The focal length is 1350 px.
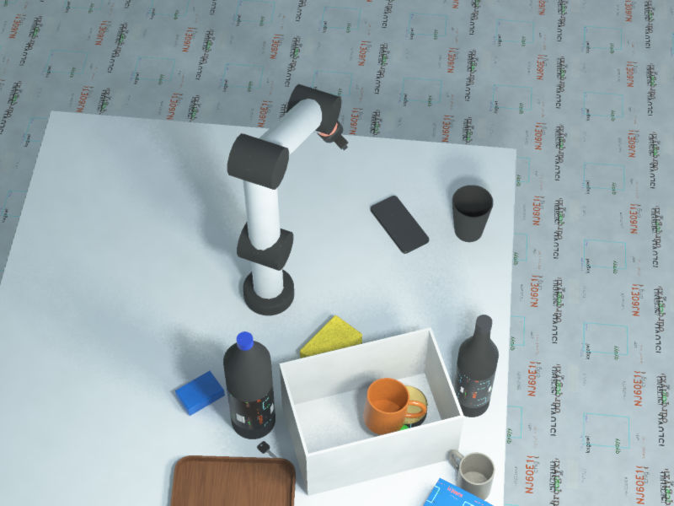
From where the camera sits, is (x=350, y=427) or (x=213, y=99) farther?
(x=213, y=99)

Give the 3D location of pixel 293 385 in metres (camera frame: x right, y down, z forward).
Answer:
(-0.084, 0.258, 2.619)

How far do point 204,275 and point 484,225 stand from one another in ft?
1.99

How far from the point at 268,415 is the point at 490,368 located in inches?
17.17

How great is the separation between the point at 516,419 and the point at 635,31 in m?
1.46

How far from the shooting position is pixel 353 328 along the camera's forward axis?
2.74 meters

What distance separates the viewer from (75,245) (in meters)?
2.90

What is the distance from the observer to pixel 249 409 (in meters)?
2.54

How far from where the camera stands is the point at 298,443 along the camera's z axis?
252.1 cm

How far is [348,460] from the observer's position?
2498 mm

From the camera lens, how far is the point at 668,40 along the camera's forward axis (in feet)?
13.96

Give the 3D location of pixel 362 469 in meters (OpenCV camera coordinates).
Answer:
(0.048, 0.408, 2.545)

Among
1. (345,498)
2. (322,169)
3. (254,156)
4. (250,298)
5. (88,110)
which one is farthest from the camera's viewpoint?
(88,110)

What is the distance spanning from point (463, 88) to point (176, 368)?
5.717 feet

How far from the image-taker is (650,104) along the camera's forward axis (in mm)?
4105

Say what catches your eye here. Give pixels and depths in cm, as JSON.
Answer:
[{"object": "bottle", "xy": [249, 387], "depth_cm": 247.0}, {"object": "cup", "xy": [471, 212], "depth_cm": 292.1}]

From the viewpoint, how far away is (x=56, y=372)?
8.951 ft

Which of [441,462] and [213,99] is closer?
[441,462]
